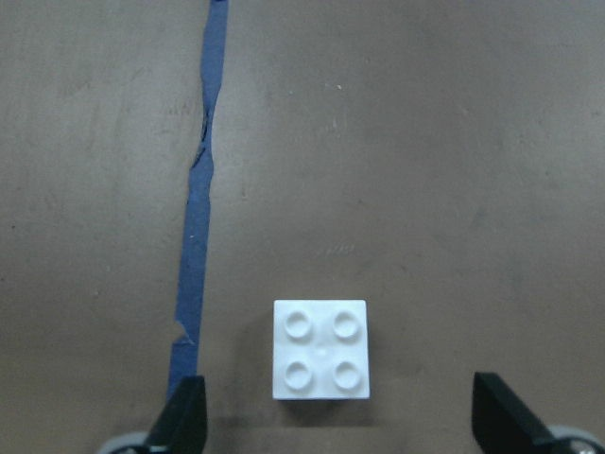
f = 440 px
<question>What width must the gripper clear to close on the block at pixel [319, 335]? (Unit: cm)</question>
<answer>3.1 centimetres</answer>
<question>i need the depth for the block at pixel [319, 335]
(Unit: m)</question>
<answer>0.147 metres</answer>
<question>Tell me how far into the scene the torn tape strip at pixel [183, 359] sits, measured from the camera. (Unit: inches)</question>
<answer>6.4 inches</answer>
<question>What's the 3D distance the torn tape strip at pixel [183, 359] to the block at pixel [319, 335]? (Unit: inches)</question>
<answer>2.1 inches</answer>
